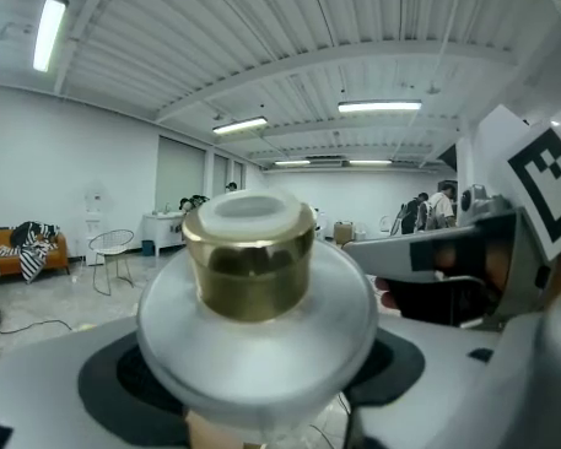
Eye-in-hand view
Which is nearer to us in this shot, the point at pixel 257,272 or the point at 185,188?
point at pixel 257,272
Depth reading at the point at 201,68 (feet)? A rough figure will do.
6
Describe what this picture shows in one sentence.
A wide-angle view of a bright white room with a silver, rounded object topped by a gold band and a whitish ring held close to the camera, and a sofa, a wire chair and a few people in the background.
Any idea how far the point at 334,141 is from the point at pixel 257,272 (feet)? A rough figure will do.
17
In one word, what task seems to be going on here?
Grasping
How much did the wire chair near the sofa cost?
The photo doesn't show what the chair cost, so I can't tell.
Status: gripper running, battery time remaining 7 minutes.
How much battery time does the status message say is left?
7 minutes
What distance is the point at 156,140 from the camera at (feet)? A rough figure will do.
10
